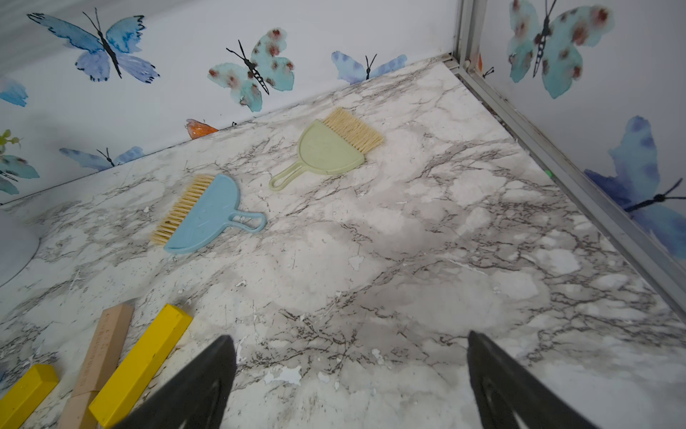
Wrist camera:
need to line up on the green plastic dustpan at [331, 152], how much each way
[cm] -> Left 2.1 centimeters, then up 0.9 centimeters.
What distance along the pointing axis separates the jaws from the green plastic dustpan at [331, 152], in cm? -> About 26.8 centimeters.
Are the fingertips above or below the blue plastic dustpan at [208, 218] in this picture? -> Below.
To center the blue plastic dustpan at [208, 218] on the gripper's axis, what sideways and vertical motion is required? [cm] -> Left 18.3 centimeters, then down 6.1 centimeters.
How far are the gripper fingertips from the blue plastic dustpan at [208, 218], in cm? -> About 29.1 centimeters.
